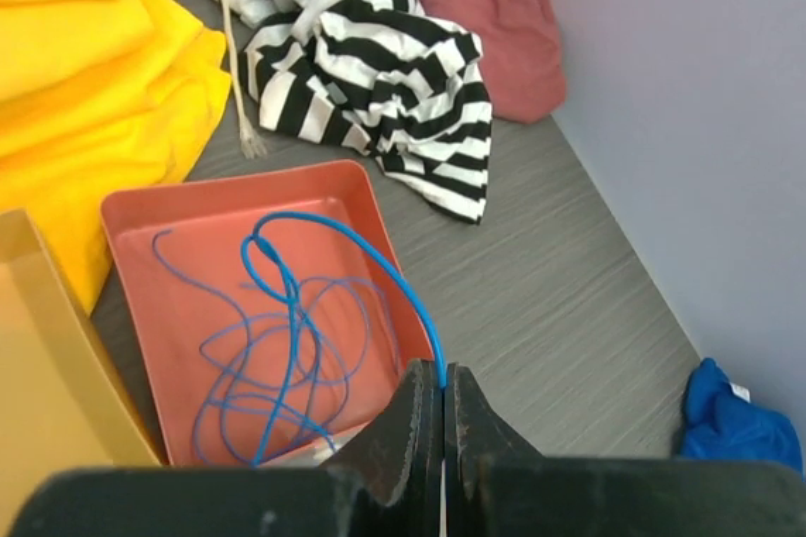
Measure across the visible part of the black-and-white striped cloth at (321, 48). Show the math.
Physical span ≈ 25.4 cm
Opposite edges: (229, 6), (491, 125)
Span in pixels = √((491 − 229)² + (125 − 6)²) = 288 px
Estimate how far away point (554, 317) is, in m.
0.54
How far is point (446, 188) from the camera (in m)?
0.51
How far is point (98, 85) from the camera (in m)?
0.34
